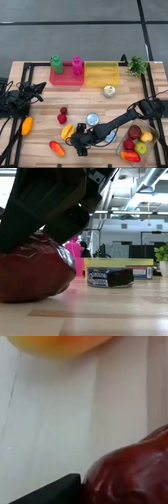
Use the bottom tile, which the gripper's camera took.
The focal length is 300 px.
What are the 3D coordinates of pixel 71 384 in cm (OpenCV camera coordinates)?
(-0.6, -1.9, 16.6)

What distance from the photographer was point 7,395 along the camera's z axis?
175 mm

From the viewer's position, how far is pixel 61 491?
0.09 m

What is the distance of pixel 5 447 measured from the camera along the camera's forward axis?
0.17 m

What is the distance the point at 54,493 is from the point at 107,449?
0.06 metres

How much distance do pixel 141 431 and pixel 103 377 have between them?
0.04 m

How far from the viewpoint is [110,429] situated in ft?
0.50

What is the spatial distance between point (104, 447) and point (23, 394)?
0.05m

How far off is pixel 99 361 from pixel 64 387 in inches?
0.92

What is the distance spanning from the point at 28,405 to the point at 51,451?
0.03 meters

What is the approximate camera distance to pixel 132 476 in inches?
3.34

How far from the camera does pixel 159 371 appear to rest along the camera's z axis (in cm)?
15.4

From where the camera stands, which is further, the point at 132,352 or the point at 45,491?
the point at 132,352

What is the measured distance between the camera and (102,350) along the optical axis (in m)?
0.17

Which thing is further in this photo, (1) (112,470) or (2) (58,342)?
(2) (58,342)

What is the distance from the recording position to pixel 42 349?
14.5cm

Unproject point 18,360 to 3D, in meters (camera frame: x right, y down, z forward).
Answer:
(-0.034, -0.033, 0.179)

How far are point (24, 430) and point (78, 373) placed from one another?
4.1cm

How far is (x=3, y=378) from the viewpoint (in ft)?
0.58

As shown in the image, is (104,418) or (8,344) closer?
(104,418)

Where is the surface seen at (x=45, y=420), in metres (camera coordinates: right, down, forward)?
(-0.019, 0.000, 0.165)

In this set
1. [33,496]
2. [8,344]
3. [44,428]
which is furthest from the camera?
[8,344]

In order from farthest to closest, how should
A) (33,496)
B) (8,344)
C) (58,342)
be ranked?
(8,344), (58,342), (33,496)
